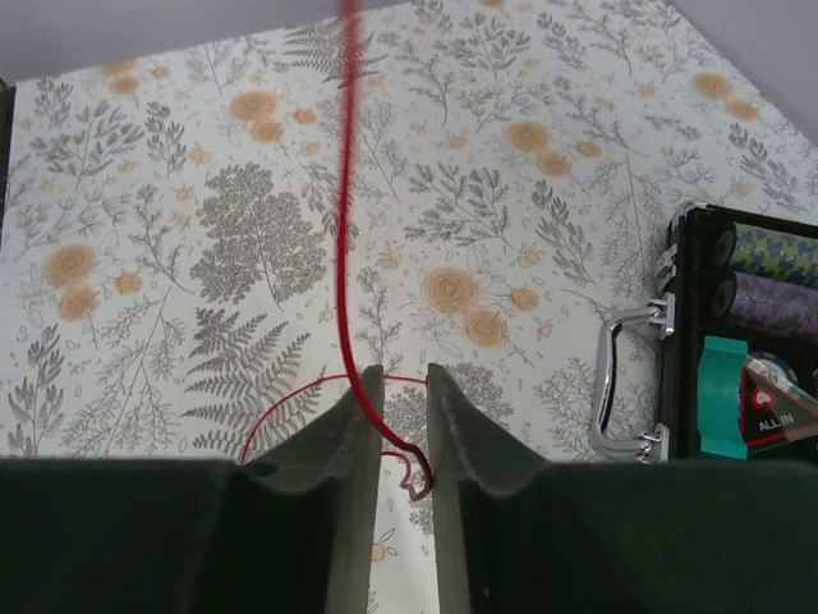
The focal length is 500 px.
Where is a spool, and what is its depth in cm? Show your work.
Position in the image: (759, 303)
Edges: (762, 329), (773, 280)
Size in the image = √((773 − 762)² + (329 − 280)²) = 50 px
Real size ≈ 3.2 cm
Depth = focal length × real size ÷ size in the image = 500 × 3.2 ÷ 50 = 32.0 cm
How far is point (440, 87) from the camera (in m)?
0.495
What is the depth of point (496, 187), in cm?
43.0
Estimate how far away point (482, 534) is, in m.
0.050
